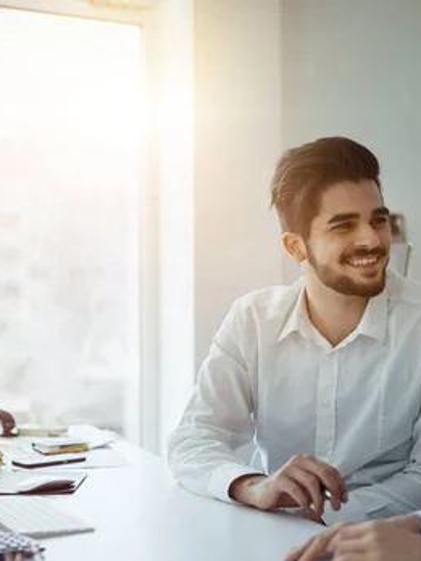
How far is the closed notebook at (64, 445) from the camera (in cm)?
220.1
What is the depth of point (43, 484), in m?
1.673
